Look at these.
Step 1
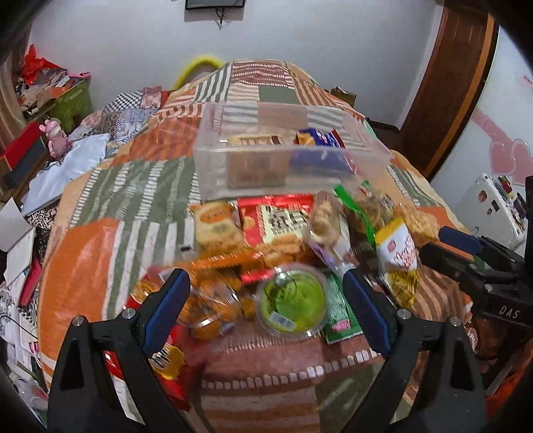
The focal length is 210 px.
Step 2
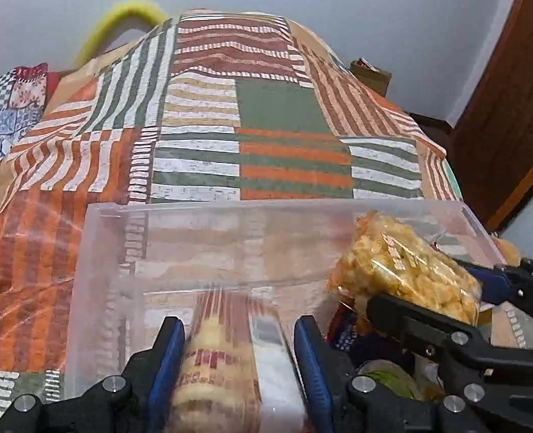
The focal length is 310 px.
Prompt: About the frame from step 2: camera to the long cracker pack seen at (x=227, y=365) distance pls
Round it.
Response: 9cm.

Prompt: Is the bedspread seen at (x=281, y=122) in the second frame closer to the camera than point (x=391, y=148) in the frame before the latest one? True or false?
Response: True.

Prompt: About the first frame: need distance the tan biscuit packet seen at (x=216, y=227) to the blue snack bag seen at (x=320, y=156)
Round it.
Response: 14cm.

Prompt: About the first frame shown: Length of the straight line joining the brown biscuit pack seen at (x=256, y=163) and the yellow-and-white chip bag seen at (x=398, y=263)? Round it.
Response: 18cm.

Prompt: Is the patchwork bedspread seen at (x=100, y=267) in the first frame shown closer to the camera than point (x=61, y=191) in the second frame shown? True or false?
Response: True.

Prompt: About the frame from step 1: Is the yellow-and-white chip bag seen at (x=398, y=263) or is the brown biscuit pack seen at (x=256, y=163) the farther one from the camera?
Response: The brown biscuit pack.

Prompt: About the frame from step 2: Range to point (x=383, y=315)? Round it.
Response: 12cm.

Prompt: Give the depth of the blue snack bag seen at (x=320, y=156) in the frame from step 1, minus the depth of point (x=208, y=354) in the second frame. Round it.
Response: 14cm.

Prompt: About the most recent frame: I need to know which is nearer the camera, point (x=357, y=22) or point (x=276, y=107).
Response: Point (x=276, y=107).

